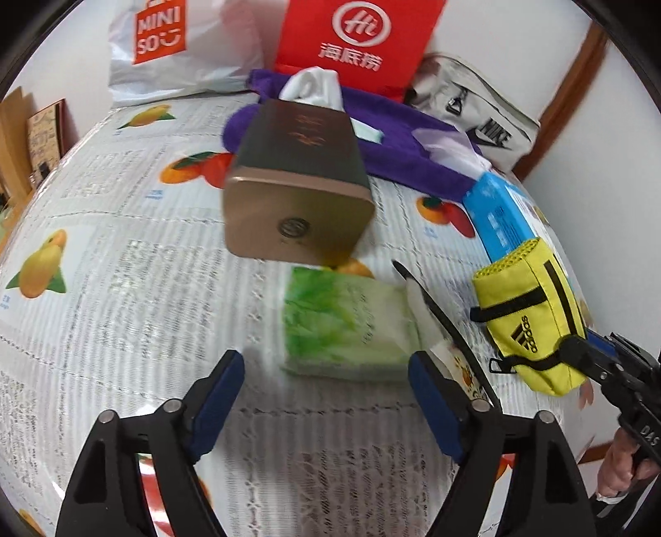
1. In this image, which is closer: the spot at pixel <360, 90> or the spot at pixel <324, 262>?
That's the spot at pixel <324, 262>.
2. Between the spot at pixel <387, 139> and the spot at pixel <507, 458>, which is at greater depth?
The spot at pixel <387, 139> is further.
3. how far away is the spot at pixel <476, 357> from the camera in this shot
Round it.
It's roughly 17 centimetres from the lens.
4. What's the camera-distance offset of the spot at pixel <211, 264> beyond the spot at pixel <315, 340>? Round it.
It's 3 centimetres farther away.
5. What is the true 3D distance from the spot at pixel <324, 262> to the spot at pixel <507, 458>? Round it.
It's about 21 centimetres.
